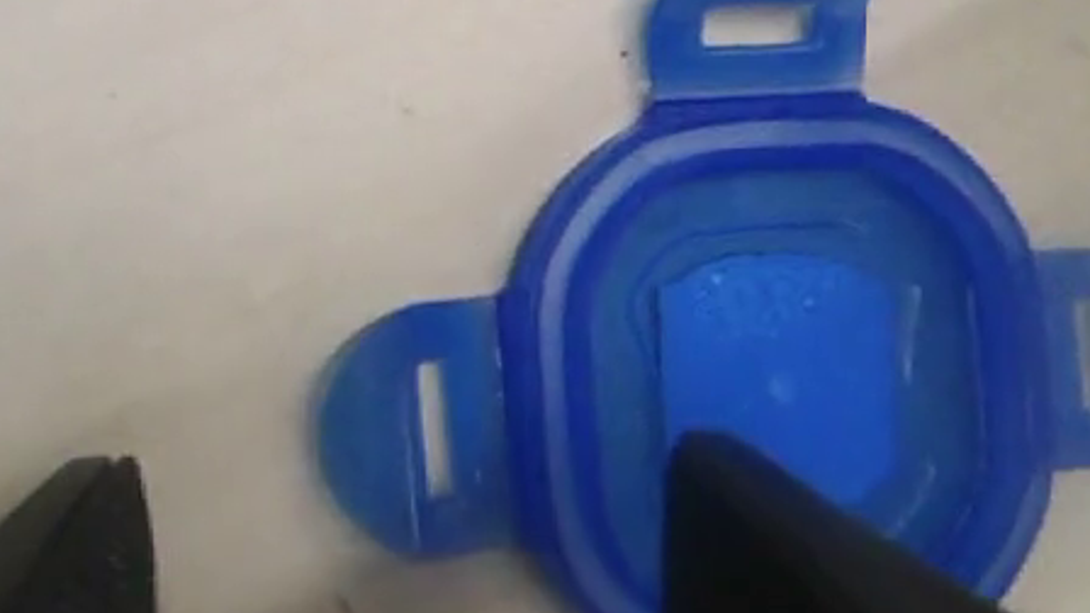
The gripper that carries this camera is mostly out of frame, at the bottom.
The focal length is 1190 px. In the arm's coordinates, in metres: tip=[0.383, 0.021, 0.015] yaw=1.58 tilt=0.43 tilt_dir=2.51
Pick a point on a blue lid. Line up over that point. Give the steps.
Blue lid: pixel (779, 268)
Going straight down, the gripper lands at: (330, 508)
Gap right in the picture ≈ 0.065 m
Gap up in the picture ≈ 0.031 m
Picture right, in the arm's axes = (cos(yaw), sin(yaw)) = (cos(1.58), sin(1.58)) = (-0.009, 1.000)
Picture up, in the arm's axes = (-sin(yaw), cos(yaw)) = (-1.000, -0.009)
Move = gap right × picture right + gap up × picture up = 0.065 × (-0.009, 1.000) + 0.031 × (-1.000, -0.009) = (-0.032, 0.065) m
New position = tip + move = (0.383, 0.021) + (-0.032, 0.065) = (0.351, 0.086) m
Length of the move = √((-0.032)² + 0.065²) = 0.072 m
Lined up before moving (within 0.02 m)? 0.072 ≥ 0.02, so no
